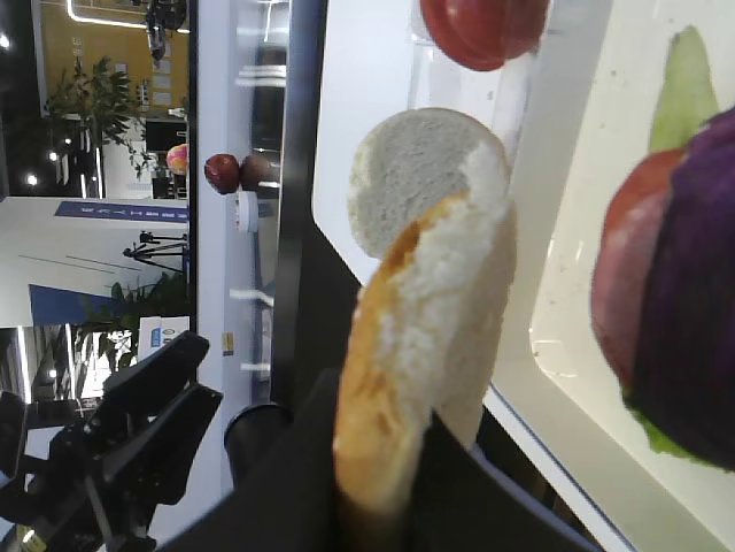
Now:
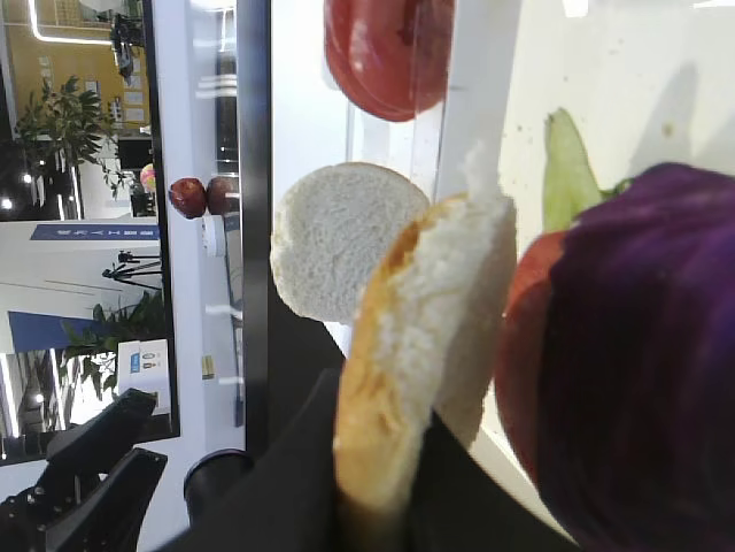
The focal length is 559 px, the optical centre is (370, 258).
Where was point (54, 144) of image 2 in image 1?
[82, 123]
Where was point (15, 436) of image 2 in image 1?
[28, 403]
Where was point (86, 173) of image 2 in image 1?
[110, 154]
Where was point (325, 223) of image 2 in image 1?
[403, 166]
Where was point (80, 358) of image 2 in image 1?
[96, 335]
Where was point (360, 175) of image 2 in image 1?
[441, 120]
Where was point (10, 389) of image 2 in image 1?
[26, 361]
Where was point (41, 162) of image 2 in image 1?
[67, 141]
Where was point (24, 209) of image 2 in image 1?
[48, 186]
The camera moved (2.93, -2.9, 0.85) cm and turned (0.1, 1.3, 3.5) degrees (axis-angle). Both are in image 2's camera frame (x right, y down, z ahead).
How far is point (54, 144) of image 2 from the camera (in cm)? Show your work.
Same point in image 1: (82, 123)
Lens distortion: small
Without the rotation = (82, 123) rotated by (-0.1, -1.3, -3.5) degrees = (58, 141)
Parallax in x = 58 - 54 = 4 px, too small to triangulate
Estimated depth ≈ 448.0 cm
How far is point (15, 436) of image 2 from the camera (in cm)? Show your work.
Same point in image 1: (28, 403)
Lens distortion: small
Without the rotation = (28, 403) rotated by (-0.1, -1.3, -3.5) degrees = (20, 427)
Parallax in y = 427 - 436 = -9 px, too small to triangulate
Estimated depth ≈ 419.1 cm
